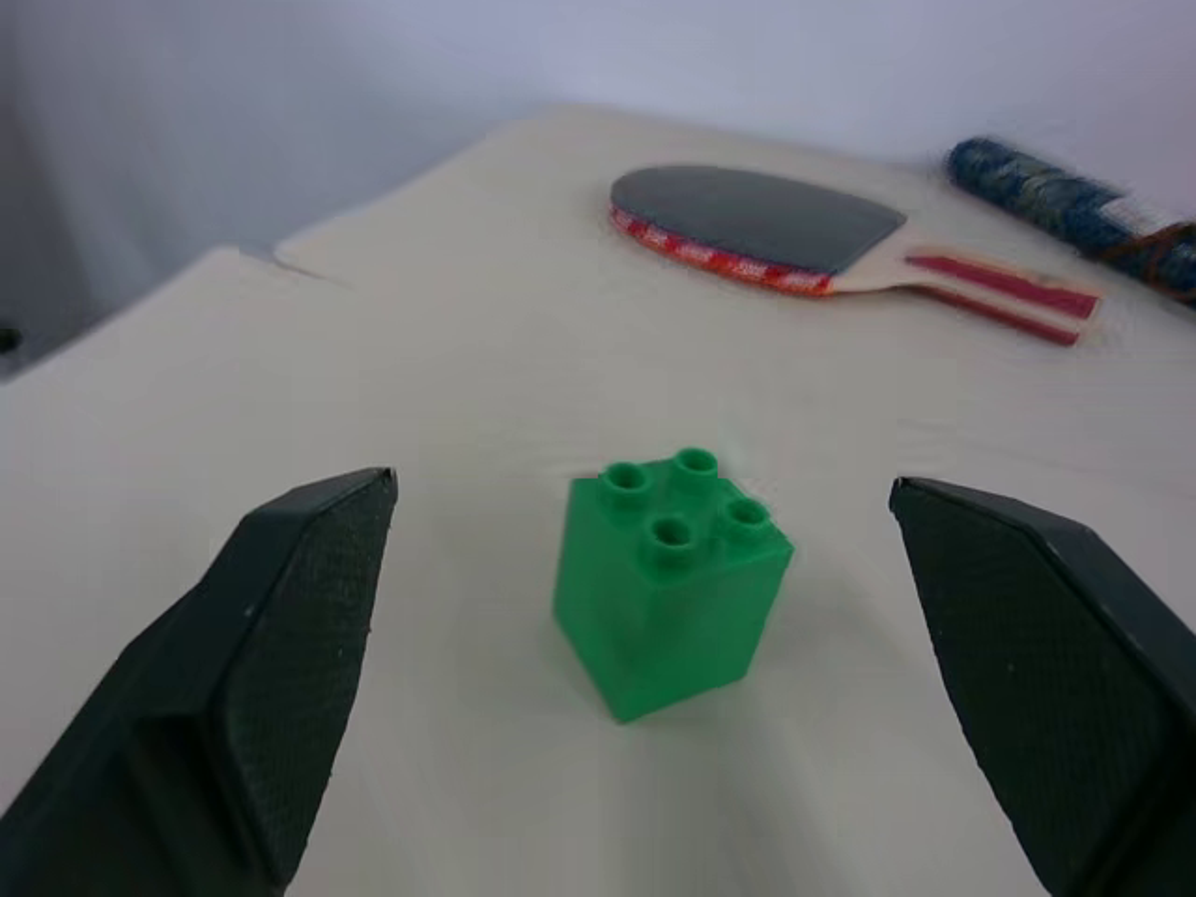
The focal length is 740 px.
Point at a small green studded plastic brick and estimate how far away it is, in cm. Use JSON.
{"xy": [666, 585], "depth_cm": 12.1}
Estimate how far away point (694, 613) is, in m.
0.129
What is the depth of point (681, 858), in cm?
11.9
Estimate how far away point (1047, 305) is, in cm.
33.7
